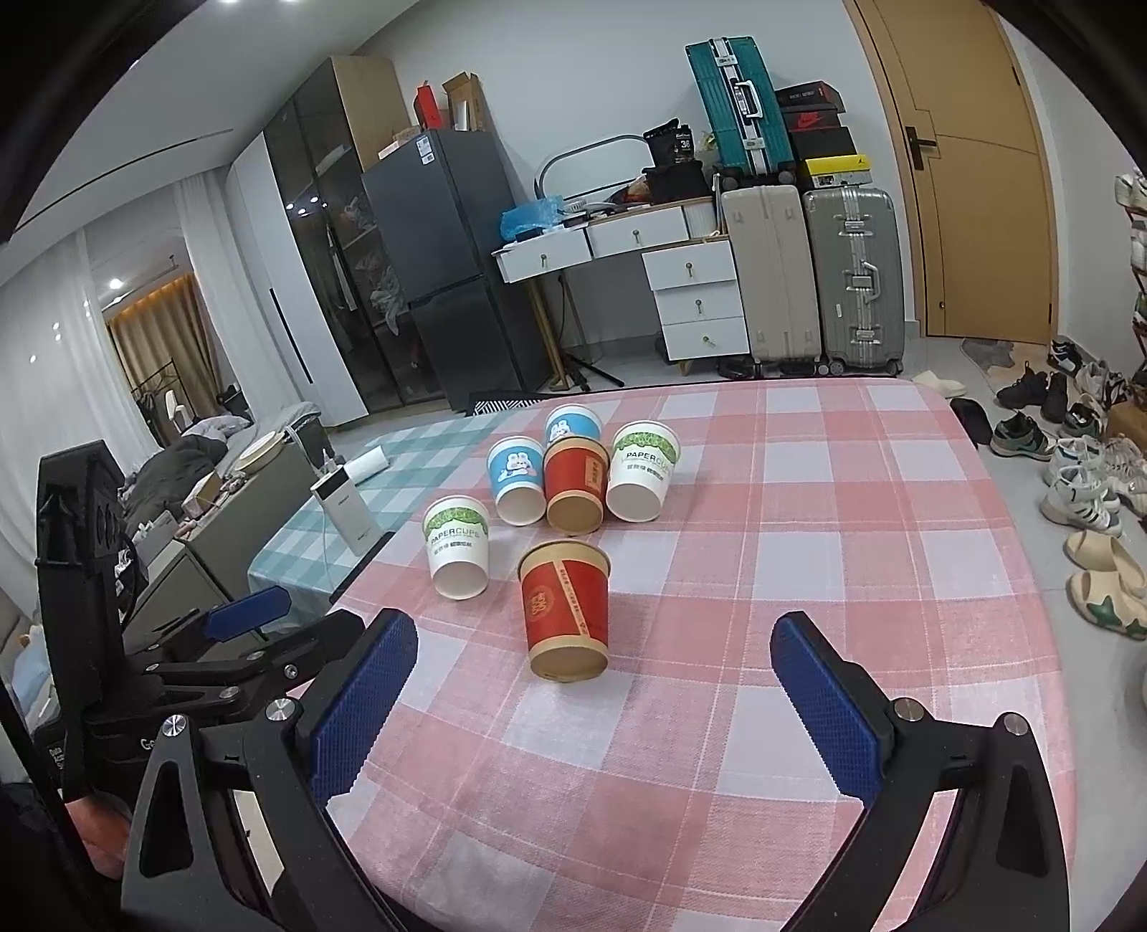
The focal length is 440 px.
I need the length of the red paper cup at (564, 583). 9.8 cm
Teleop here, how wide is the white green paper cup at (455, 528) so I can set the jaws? 5.9 cm
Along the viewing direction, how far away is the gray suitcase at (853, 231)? 116.6 cm
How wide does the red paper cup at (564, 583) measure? 5.6 cm
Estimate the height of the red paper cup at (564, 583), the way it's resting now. 7.5 cm
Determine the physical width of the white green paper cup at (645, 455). 5.9 cm
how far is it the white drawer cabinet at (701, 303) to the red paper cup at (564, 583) 161.3 cm
